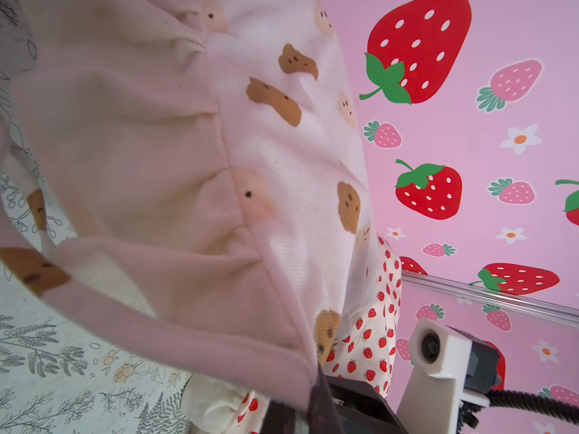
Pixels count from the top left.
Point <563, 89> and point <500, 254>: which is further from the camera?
Point <500, 254>
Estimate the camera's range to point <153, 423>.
31 cm
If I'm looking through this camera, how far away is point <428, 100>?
51 cm
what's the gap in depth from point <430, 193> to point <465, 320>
12 cm
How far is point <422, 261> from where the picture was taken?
86 cm
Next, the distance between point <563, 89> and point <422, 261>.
58 cm
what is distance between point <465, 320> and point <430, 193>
45 cm
